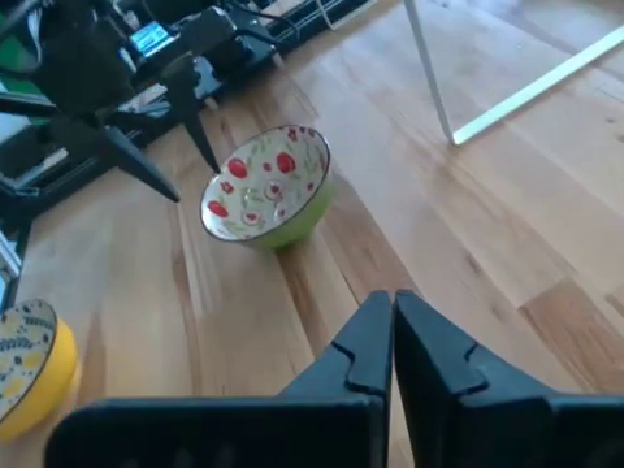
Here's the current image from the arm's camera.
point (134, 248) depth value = 478 millimeters
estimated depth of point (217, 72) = 585 millimeters
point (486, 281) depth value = 270 millimeters
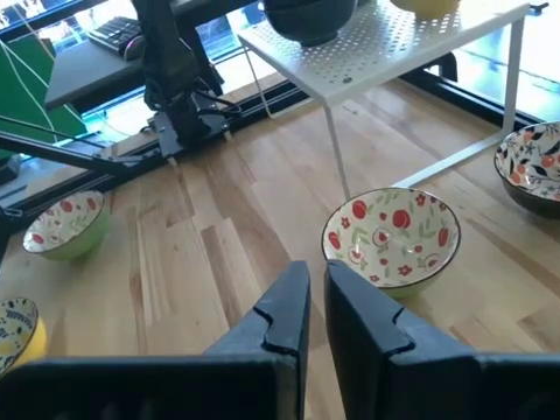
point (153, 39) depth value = 543 millimeters
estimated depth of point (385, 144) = 534 millimeters
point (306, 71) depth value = 407 millimeters
